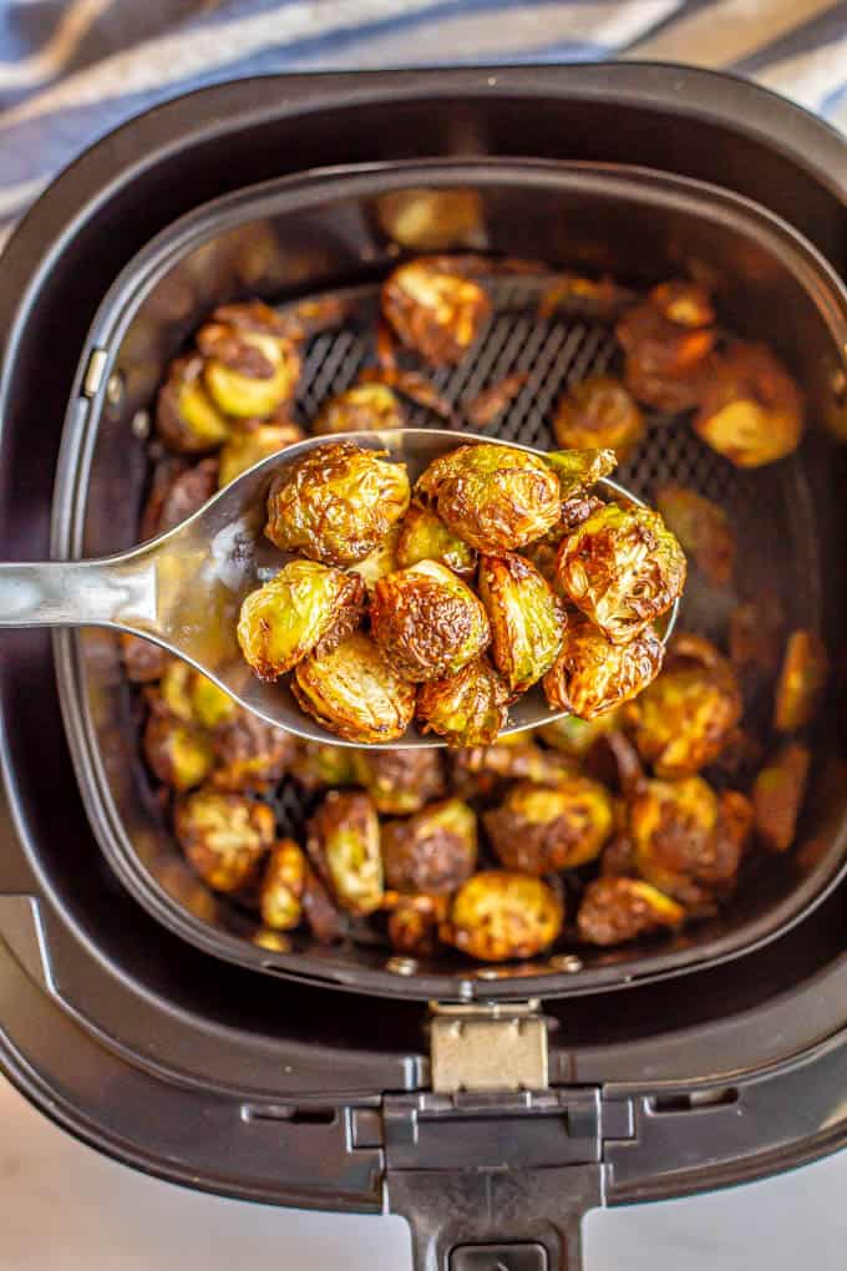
Question: Report the depth value at the crispy brussels sprout at (493,496). (in inches)
Answer: 14.8

Question: Estimate how far the metal hinge at (487,1047) lies from the crispy brussels sprout at (493,496) in the physical scene. (in inches)
Answer: 5.1

Question: What depth would a depth sensor at the camera report for the metal hinge (inches)?
Answer: 15.2

Question: What distance is point (688,276) from the camera at (inches)?
Answer: 17.5

